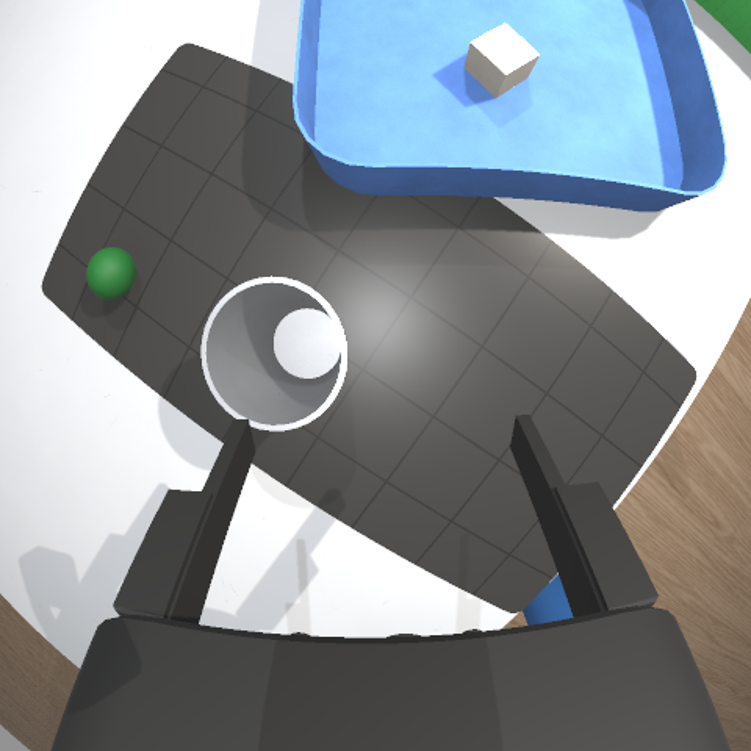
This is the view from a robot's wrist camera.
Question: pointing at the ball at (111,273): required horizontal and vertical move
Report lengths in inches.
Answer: Left: 7.5 inches, up: 1.8 inches

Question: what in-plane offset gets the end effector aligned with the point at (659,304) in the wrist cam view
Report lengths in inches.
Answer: Right: 8.3 inches, up: 0.8 inches

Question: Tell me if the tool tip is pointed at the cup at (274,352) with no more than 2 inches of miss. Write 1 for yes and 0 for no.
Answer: 0

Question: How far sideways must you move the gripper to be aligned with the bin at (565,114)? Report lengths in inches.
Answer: Right: 5.4 inches

